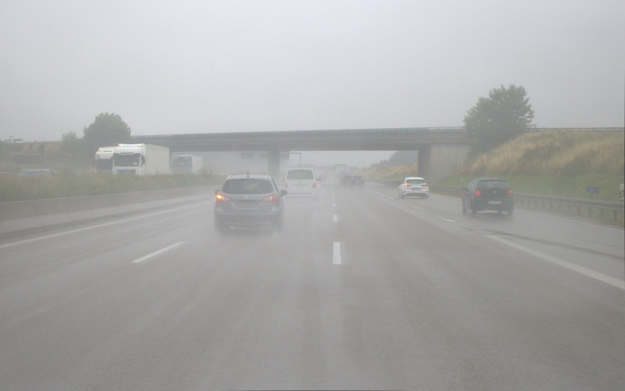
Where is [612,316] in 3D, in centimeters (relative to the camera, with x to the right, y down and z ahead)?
(327, 134, 1209)

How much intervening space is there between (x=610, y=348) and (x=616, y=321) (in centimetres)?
177

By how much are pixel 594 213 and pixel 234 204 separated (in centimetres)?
2317

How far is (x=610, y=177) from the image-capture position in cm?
5916

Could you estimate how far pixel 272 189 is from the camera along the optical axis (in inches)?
1062

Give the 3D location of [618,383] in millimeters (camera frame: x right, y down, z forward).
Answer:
(2245, 1390, 8126)

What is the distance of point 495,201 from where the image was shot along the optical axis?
42.3 metres

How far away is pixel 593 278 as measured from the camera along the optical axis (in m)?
16.4

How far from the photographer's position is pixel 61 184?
34.5m

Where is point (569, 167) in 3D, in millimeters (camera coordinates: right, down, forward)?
(17088, -1590, 73570)

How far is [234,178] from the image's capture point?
2699 centimetres

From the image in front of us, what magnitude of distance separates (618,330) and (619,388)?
3.10 m

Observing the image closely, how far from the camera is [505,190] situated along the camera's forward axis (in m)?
42.3

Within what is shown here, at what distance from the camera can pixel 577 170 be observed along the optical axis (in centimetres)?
6880

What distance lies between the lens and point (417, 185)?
73451mm
